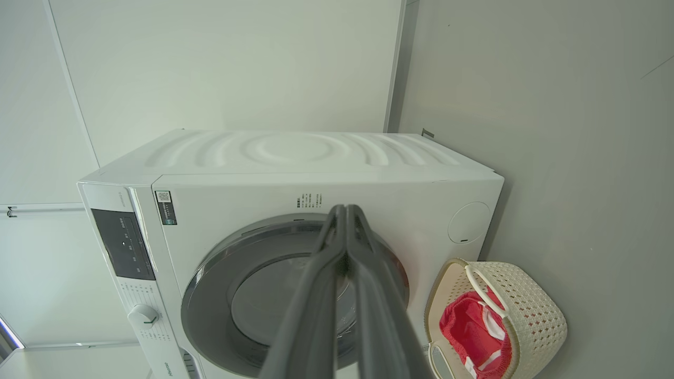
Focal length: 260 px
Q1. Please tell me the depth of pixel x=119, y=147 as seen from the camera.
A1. 33.4 in

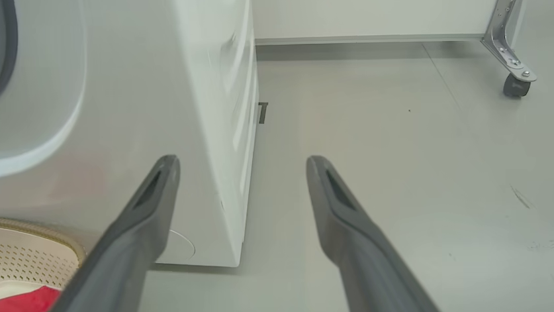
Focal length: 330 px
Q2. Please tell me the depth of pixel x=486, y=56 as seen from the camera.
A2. 35.2 in

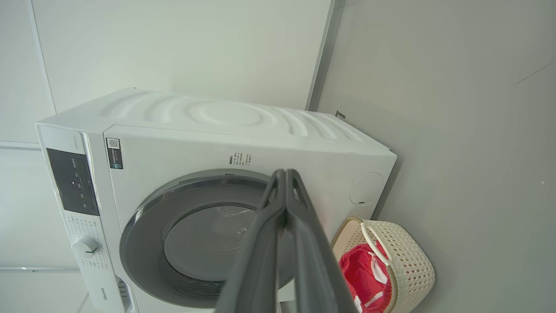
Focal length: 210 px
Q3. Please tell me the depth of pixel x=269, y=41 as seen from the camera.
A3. 33.4 in

